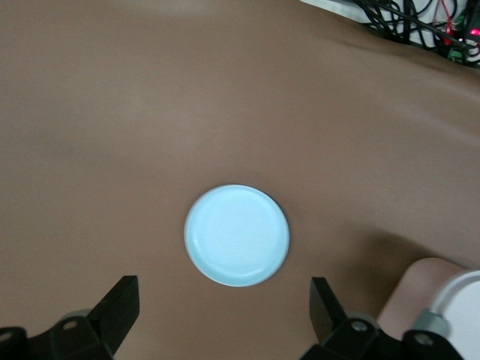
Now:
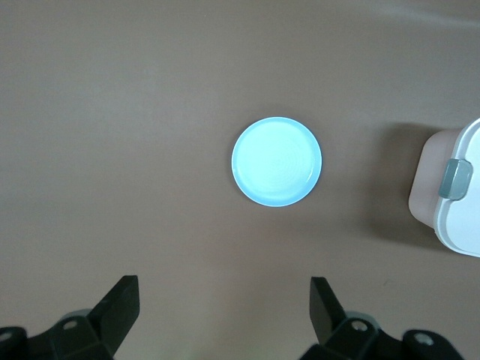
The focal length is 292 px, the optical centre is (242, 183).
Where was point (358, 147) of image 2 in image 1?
[334, 245]
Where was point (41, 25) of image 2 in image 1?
[38, 23]
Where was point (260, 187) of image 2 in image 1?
[212, 256]
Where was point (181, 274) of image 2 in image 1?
hidden
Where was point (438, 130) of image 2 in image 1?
[431, 254]
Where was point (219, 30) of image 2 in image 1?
[215, 76]
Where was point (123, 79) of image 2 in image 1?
[102, 99]
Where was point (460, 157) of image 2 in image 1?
[438, 311]
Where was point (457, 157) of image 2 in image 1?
[434, 309]
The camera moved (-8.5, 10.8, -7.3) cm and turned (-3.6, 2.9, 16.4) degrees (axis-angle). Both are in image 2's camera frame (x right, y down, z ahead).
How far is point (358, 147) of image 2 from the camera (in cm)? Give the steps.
In image 1: (334, 245)
Lens distortion: small
With the camera's turn undone = (334, 245) rotated by (3.6, -2.9, -16.4) degrees = (328, 200)
Parallax in y = 200 - 147 = 53 px
Pixels from centre = 200 - 183 = 17 px
Depth = (focal length * move down - pixels from centre * move ahead) / parallax = (292 * 10.8 - 17 * (-7.3)) / 53 = (3153.6 - (-124.1)) / 53 = 3277.7 / 53 = 61.8 cm
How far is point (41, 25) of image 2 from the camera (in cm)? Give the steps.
In image 1: (38, 23)
Lens distortion: small
With the camera's turn undone = (38, 23) rotated by (3.6, -2.9, -16.4) degrees = (-35, 63)
Parallax in x = -35 - 41 = -76 px
Pixels from centre = -35 - 242 = -277 px
Depth = (focal length * move right - pixels from centre * move ahead) / parallax = (292 * (-8.5) - (-277) * (-7.3)) / (-76) = (-2482 - 2022.1) / (-76) = -4504.1 / (-76) = 59.3 cm
